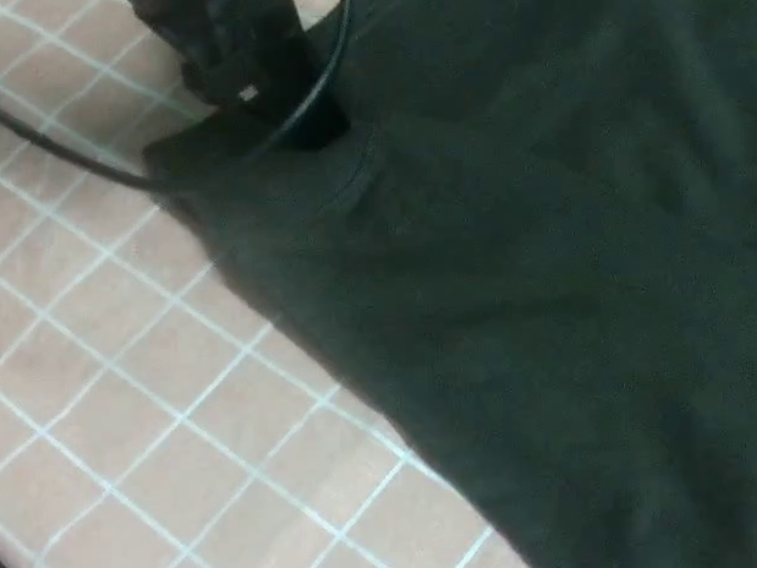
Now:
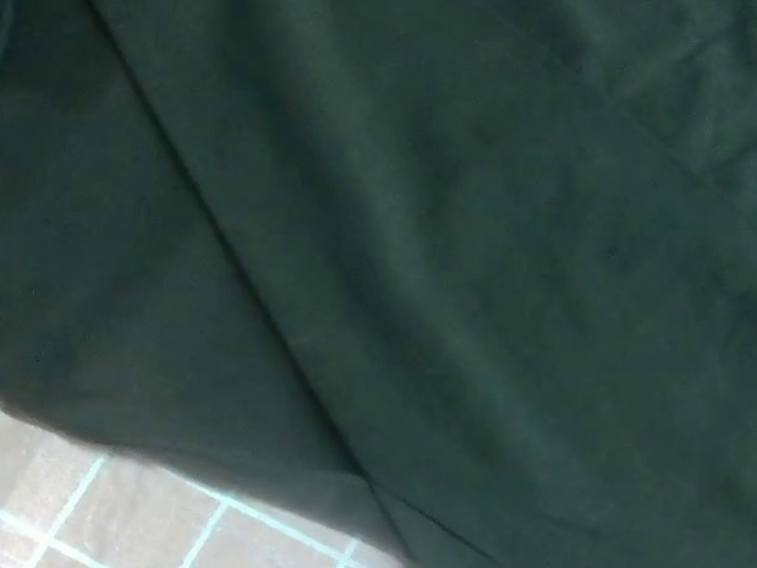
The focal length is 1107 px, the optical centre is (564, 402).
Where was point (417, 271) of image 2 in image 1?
[751, 257]
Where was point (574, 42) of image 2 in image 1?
out of view
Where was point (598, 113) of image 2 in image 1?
out of view
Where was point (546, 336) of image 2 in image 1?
out of view
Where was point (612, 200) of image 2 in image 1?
out of view
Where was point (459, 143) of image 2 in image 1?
out of view
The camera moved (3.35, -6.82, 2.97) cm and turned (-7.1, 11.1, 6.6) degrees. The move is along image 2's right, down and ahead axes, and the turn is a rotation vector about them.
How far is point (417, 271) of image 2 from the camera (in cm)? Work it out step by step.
Match in image 1: (751, 257)
Lens distortion: small
Without the rotation = (751, 257) rotated by (7.1, -11.1, -6.6) degrees = (511, 108)
Shift in y = 108 - 271 = -163 px
Pixels from centre = 108 - 402 = -294 px
Depth = (focal length * move down - pixels from centre * move ahead) / shift = (1107 * (-6.82) - (-294) * 2.97) / (-163) = (-7549.74 - (-873.18)) / (-163) = -6676.56 / (-163) = 41.0 cm
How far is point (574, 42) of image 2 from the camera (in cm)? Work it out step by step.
Match in image 1: out of view, so can't triangulate
Depth: about 44.5 cm
